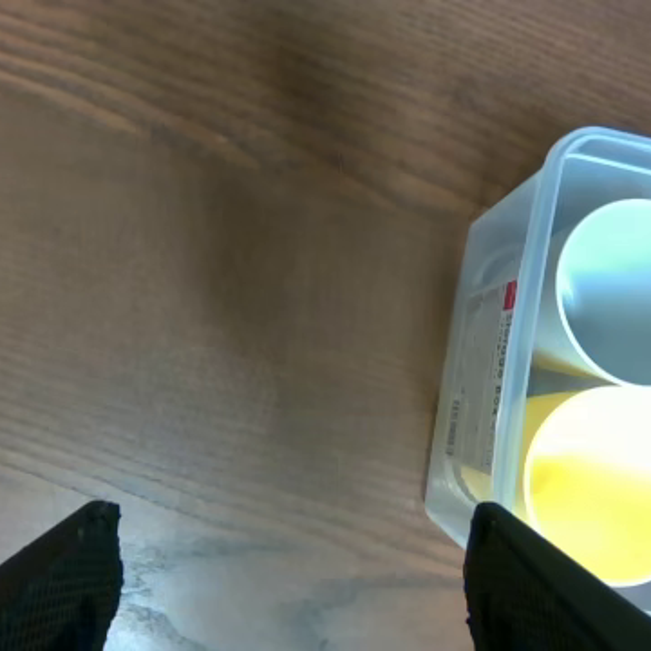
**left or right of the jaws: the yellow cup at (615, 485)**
right

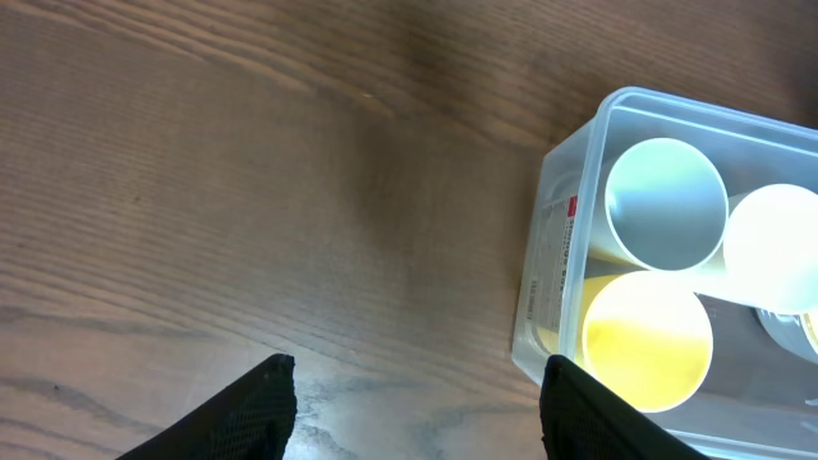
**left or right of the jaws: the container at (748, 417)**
right

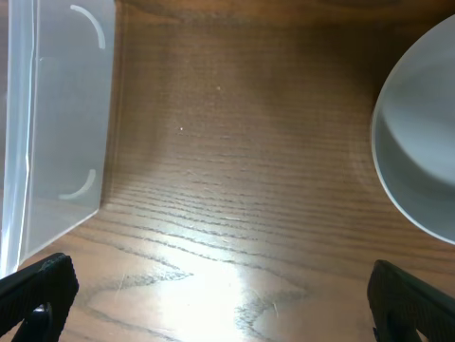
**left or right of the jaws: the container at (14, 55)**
left

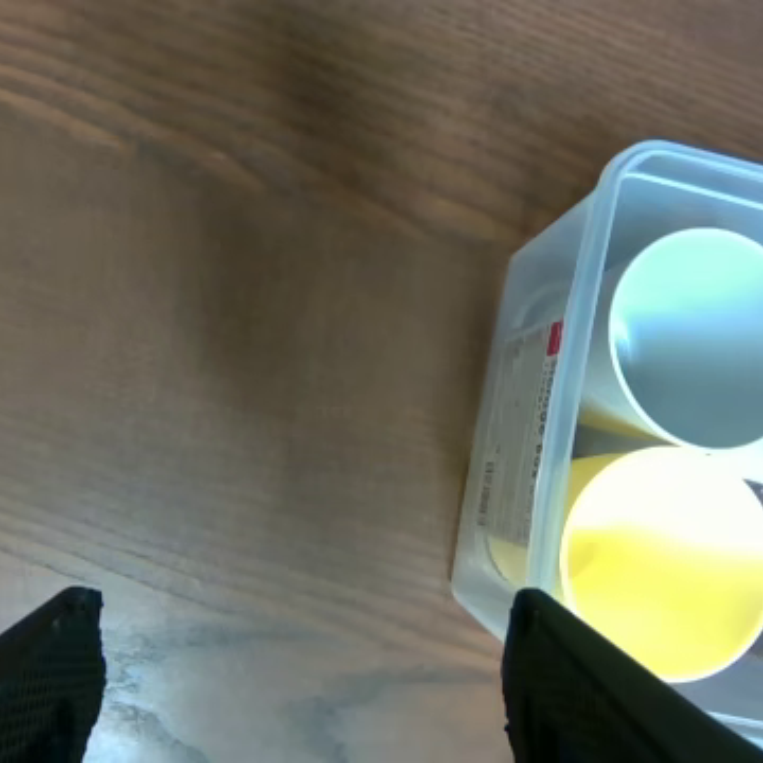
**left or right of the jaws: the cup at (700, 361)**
right

